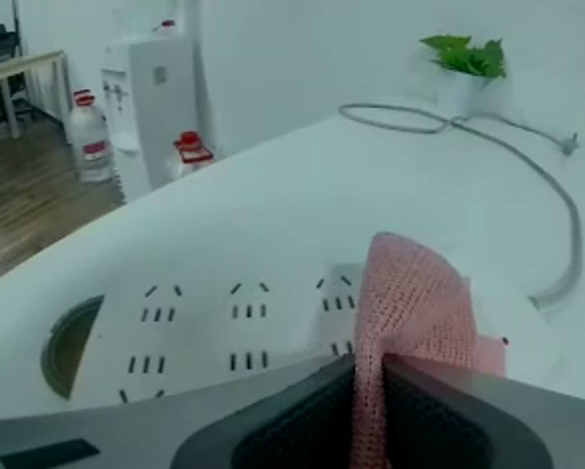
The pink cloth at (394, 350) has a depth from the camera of 101 mm.
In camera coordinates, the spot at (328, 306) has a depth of 148 mm.
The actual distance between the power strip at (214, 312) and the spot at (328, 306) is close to 54 mm.
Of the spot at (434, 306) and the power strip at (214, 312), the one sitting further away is the power strip at (214, 312).
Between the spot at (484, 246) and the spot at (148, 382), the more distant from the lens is the spot at (484, 246).
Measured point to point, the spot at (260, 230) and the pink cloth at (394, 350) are 171 mm apart.
